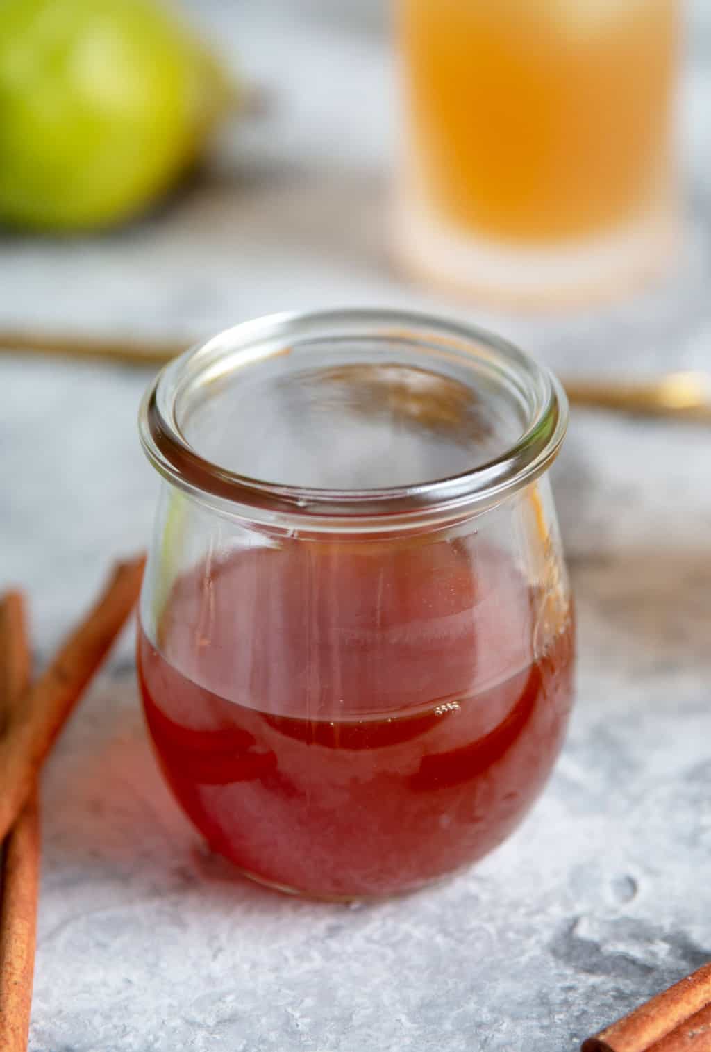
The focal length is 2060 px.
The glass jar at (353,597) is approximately 7 centimetres in width.
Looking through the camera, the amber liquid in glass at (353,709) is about 33 centimetres away.
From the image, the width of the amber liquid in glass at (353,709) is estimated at 7 centimetres.
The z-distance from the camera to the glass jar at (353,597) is 33 centimetres.
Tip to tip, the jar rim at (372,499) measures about 7 centimetres.
